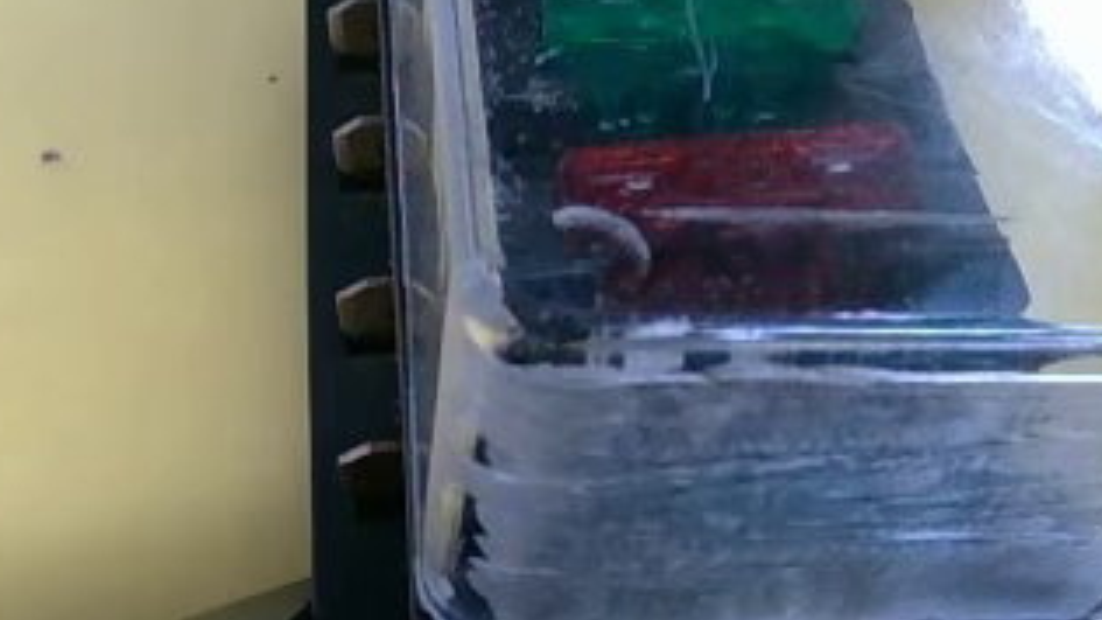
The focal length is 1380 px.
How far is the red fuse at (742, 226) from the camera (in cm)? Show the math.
Real size: about 1.8 cm
Opposite edges: (569, 239), (928, 213)
Apparent size = sqrt((928 - 569)^2 + (239 - 213)^2) = 360 px
Depth = focal length * real size / apparent size = 1380 * 1.8 / 360 = 6.9 cm
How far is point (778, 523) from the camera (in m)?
0.068
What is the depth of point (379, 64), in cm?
11.0
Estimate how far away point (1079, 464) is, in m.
0.068
